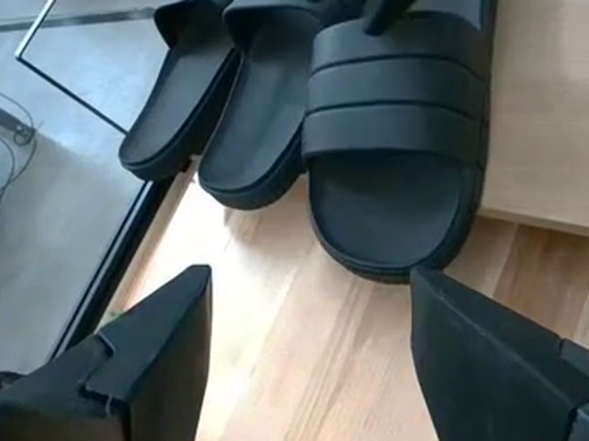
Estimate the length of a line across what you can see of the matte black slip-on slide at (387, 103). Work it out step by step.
Real span: about 9.7 cm
Opposite edges: (309, 98), (487, 110)
Apparent span = sqrt((487 - 309)^2 + (110 - 98)^2) = 178 px
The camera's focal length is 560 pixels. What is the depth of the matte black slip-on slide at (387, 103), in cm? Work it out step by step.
Depth = focal length * real span / apparent span = 560 * 9.7 / 178 = 30.5 cm
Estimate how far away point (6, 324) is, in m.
2.344
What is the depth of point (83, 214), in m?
2.377
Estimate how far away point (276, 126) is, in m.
0.384
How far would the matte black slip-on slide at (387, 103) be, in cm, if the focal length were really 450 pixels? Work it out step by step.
Depth = focal length * real span / apparent span = 450 * 9.7 / 178 = 24.5 cm
